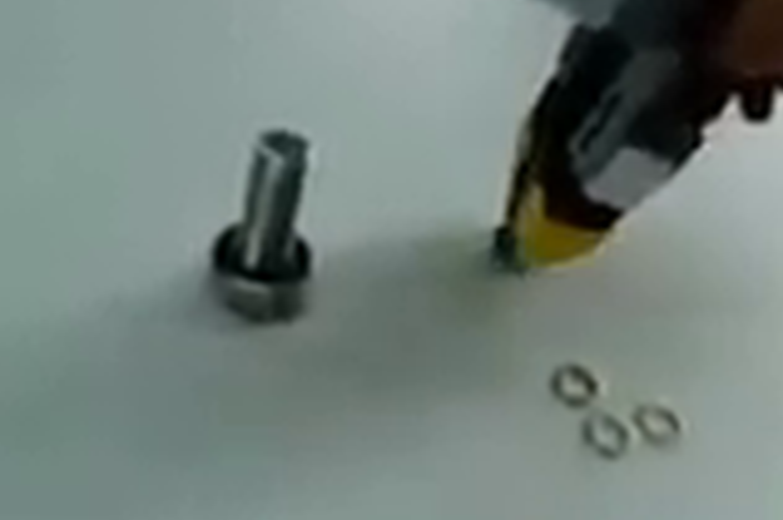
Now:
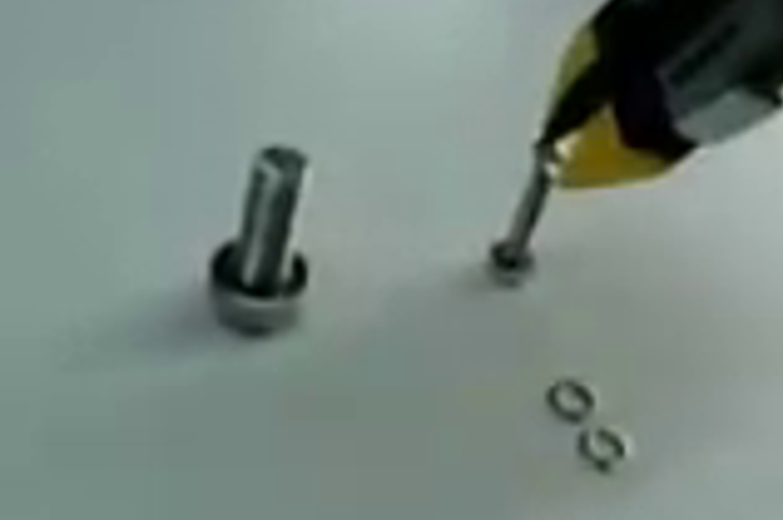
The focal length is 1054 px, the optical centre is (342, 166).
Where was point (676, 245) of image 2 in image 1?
[681, 233]
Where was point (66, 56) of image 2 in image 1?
[70, 42]
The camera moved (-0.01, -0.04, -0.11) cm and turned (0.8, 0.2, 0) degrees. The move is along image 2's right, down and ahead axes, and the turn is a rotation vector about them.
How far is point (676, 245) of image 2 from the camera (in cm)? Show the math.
In image 1: (681, 233)
Lens distortion: too large to triangulate
Depth ≈ 46.8 cm
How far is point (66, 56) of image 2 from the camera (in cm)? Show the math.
In image 1: (70, 42)
Lens distortion: too large to triangulate
Depth ≈ 48.9 cm
